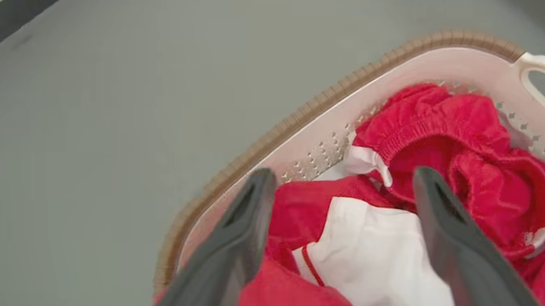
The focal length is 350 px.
- estimated depth of the point at column 89, row 131: 446 millimetres
- the point at column 82, row 243–the point at column 520, row 99 distance: 448 millimetres
- measured depth of the point at column 150, row 145: 426 millimetres
